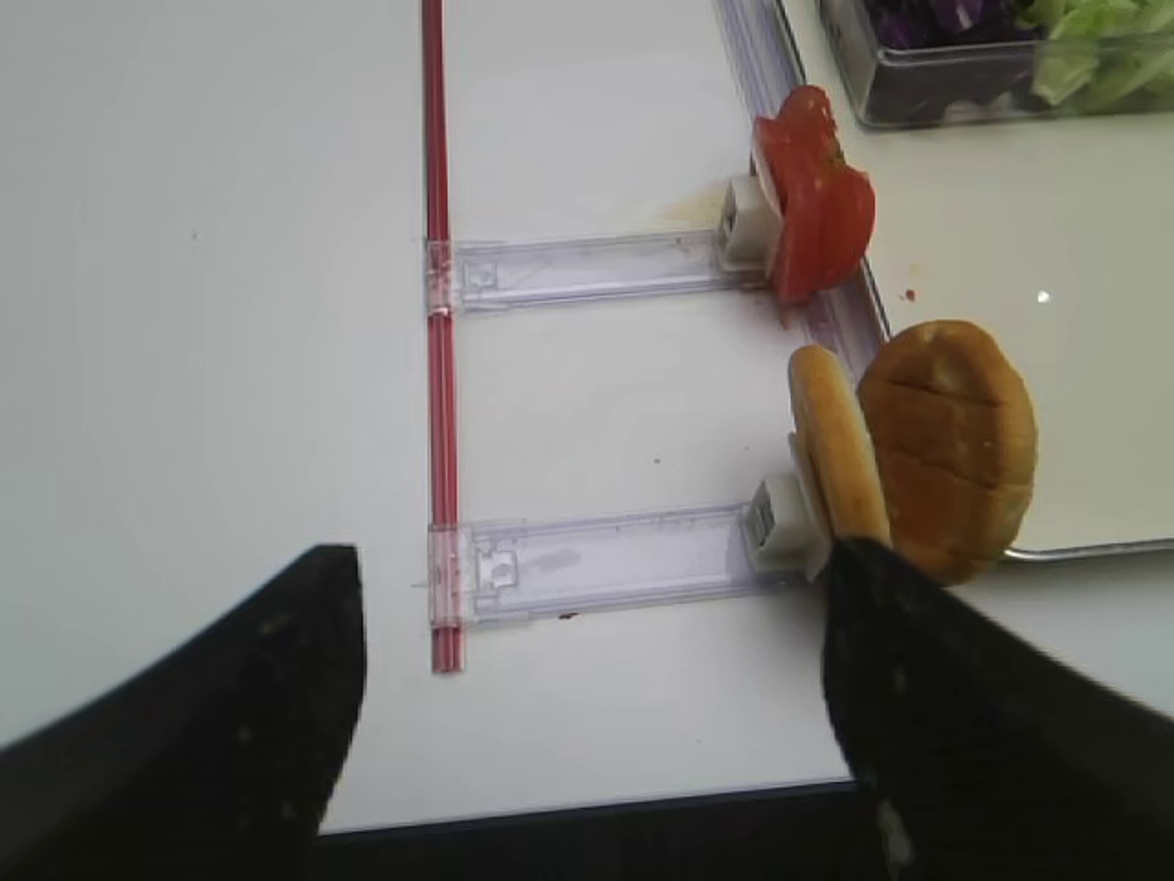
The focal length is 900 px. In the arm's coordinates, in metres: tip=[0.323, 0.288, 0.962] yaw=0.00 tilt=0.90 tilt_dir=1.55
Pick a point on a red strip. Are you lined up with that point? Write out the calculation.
Red strip: at (443, 390)
Going straight down, the gripper lands at: (573, 798)
Offset right in the picture ≈ -0.056 m
Offset up in the picture ≈ 0.157 m
Picture right, in the arm's axes = (cos(yaw), sin(yaw)) = (cos(0.00), sin(0.00)) = (1.000, 0.000)
Picture up, in the arm's axes = (-sin(yaw), cos(yaw)) = (0.000, 1.000)
Move = offset right × picture right + offset up × picture up = -0.056 × (1.000, 0.000) + 0.157 × (0.000, 1.000) = (-0.056, 0.157) m
Target = tip + move = (0.323, 0.288) + (-0.056, 0.157) = (0.267, 0.445) m
Distance to move = √((-0.056)² + 0.157²) = 0.167 m
Lined up (within 0.02 m)? 0.167 ≥ 0.02, so no
